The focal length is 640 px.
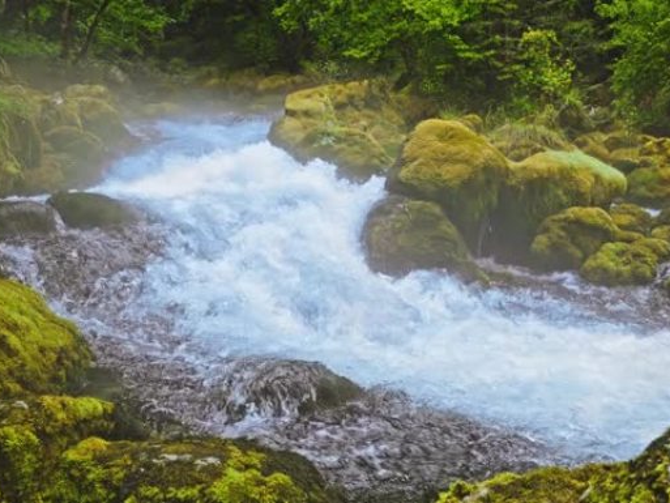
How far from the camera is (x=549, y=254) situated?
11690mm

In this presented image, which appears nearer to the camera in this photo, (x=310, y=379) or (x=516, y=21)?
(x=310, y=379)

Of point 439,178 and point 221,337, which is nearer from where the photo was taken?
point 221,337

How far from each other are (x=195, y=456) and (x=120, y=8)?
18117 mm

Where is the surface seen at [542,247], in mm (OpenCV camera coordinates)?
(3879, -73, 11781)

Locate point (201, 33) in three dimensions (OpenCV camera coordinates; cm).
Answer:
(-617, -1014, 3011)

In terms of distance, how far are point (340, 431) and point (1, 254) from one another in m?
5.56

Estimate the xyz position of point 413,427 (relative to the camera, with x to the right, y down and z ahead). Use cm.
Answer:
(74, 166, 600)

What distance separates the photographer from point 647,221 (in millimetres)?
12774

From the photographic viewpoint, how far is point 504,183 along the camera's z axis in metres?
12.3

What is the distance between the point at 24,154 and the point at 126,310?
15.6ft

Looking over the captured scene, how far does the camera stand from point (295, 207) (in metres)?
12.2

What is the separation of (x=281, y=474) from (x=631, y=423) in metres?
4.24

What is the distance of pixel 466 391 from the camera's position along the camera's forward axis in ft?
22.7

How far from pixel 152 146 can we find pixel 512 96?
31.8 feet

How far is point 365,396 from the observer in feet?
21.4

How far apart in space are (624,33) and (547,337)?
11972 mm

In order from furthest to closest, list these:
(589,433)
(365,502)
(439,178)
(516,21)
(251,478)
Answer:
1. (516,21)
2. (439,178)
3. (589,433)
4. (365,502)
5. (251,478)

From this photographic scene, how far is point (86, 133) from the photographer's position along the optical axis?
13732 mm

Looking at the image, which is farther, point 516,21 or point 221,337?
point 516,21

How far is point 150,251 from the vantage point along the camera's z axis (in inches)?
390

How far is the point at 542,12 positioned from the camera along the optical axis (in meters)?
19.6

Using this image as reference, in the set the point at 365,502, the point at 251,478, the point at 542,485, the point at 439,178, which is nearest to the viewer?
the point at 542,485
